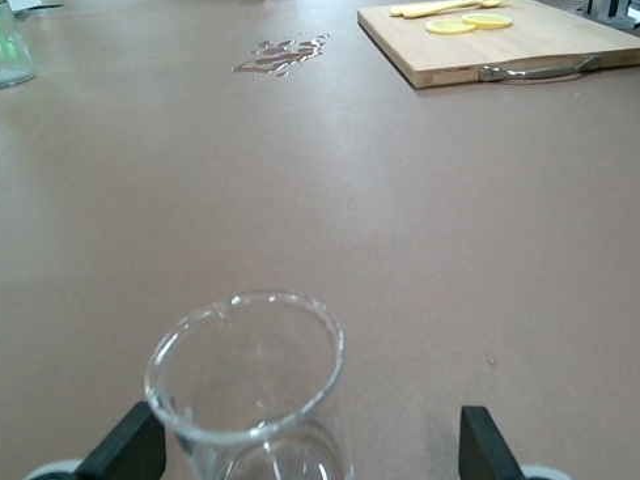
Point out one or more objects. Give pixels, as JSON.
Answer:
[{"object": "cup", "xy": [253, 419]}]

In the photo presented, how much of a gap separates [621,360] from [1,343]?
25.3cm

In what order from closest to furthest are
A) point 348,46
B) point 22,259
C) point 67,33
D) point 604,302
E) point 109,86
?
point 604,302, point 22,259, point 109,86, point 348,46, point 67,33

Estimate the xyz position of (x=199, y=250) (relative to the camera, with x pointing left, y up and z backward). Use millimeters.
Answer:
(63, -5, -271)

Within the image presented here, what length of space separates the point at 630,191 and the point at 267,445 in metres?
0.241

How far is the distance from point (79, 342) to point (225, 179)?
0.148m

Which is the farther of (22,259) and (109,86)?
(109,86)

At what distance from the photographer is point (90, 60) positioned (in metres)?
0.667

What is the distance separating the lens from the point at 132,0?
43.51 inches

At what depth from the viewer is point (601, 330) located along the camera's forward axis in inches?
7.65

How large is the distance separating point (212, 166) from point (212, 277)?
0.130 meters

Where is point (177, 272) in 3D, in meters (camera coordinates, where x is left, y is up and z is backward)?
(0.070, -0.016, -0.256)

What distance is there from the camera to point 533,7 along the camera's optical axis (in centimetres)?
63.0

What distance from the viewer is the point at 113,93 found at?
0.532m

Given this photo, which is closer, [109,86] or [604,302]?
[604,302]

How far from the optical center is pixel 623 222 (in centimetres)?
25.2

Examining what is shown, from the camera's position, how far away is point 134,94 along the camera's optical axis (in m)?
0.521

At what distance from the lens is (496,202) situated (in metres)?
0.282
